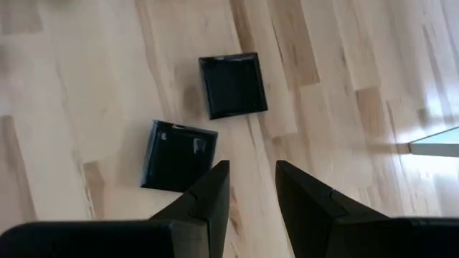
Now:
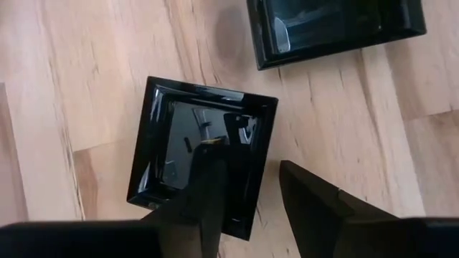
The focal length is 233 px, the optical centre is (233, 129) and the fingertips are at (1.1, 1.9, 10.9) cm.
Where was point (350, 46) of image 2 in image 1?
[244, 113]
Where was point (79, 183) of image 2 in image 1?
[89, 184]
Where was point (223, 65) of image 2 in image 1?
[187, 114]
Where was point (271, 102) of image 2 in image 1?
[215, 134]
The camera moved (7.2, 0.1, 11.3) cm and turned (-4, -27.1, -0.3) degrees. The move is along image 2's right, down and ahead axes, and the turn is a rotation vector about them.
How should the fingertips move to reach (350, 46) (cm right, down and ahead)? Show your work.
Match in image 1: (244, 113)
Lens distortion: small
Corrected for the turn = (244, 113) rotated by (4, 27.1, 0.3) degrees = (367, 93)
Parallax in y = 93 - 46 = 47 px
Pixels from centre = 93 - 129 = -36 px
Depth = (focal length · move down - pixels from centre · move ahead) / parallax = (233 · 0.1 - (-36) · 11.3) / 47 = (23.3 - (-406.8)) / 47 = 430.1 / 47 = 9.2 cm
Right of the camera = (x - centre x) · depth / focal length = (350 - 233) · 9.2 / 233 = 4.6 cm
Down from the camera = (y - centre y) · depth / focal length = (46 - 129) · 9.2 / 233 = -3.3 cm
Offset = (right, down, depth) - fingertips = (4.6, -3.3, 9.2) - (1.1, 1.9, 10.9) = (3.5, -5.2, -1.7) cm
If I closed now, would that point be between the fingertips? no
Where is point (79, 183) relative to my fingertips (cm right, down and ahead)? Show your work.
Match in image 1: (89, 184)
Lens distortion: small
Corrected for the turn = (89, 184) rotated by (4, 27.1, 0.3) degrees = (215, 160)
Parallax in x = 215 - 79 = 136 px
Pixels from centre = 215 - 233 = -18 px
Depth = (focal length · move right - pixels from centre · move ahead) / parallax = (233 · 7.2 - (-18) · 11.3) / 136 = (1677.6 - (-203.4)) / 136 = 1881 / 136 = 13.8 cm
Right of the camera = (x - centre x) · depth / focal length = (79 - 233) · 13.8 / 233 = -9.1 cm
Down from the camera = (y - centre y) · depth / focal length = (183 - 129) · 13.8 / 233 = 3.2 cm
Offset = (right, down, depth) - fingertips = (-9.1, 3.2, 13.8) - (1.1, 1.9, 10.9) = (-10.2, 1.3, 2.9) cm
If I closed now, would that point be between the fingertips? no
